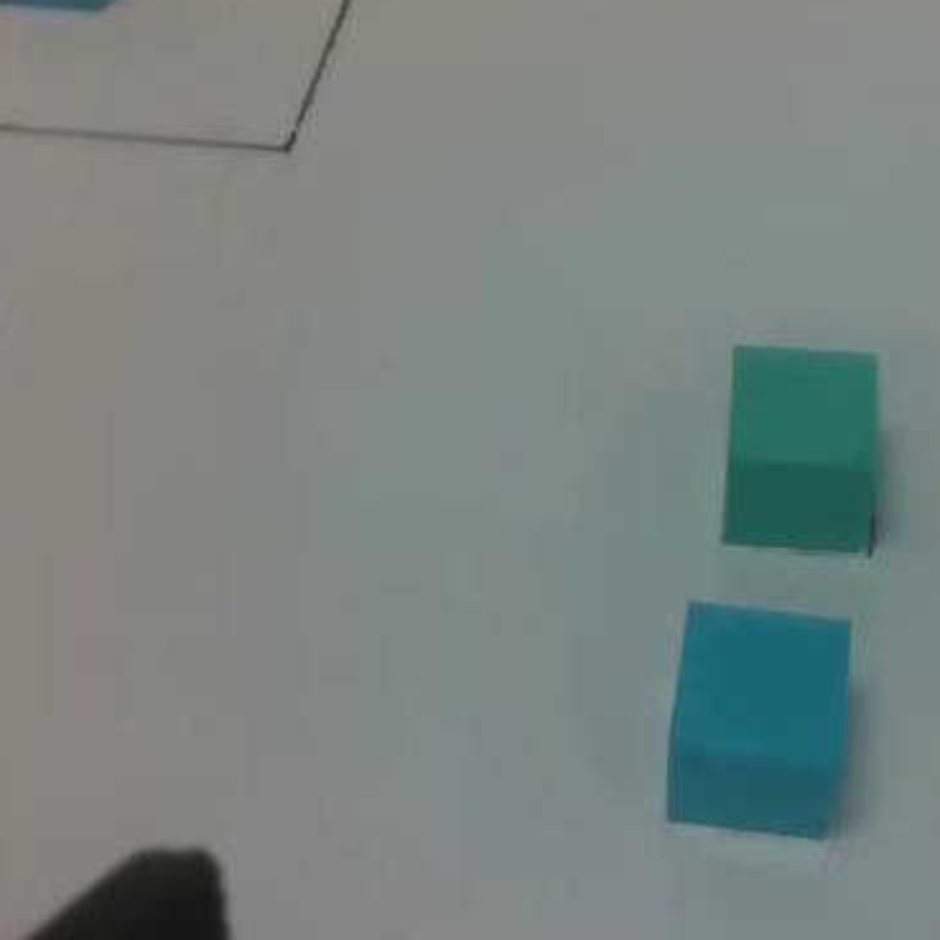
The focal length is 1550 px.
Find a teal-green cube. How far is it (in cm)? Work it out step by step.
Pixel: (801, 472)
Endpoints: (797, 548), (810, 352)
Span in the image = √((810 - 797)² + (548 - 352)²) = 196 px
Physical span ≈ 5.4 cm
Depth = focal length · physical span / span in the image = 1550 · 5.4 / 196 = 42.7 cm
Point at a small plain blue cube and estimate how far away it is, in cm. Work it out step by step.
Pixel: (762, 701)
Endpoints: (748, 828), (775, 611)
Span in the image = √((775 - 748)² + (828 - 611)²) = 219 px
Physical span ≈ 5.3 cm
Depth = focal length · physical span / span in the image = 1550 · 5.3 / 219 = 37.5 cm
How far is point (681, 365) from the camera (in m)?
0.476
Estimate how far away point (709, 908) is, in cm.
36.8
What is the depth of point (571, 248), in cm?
50.6
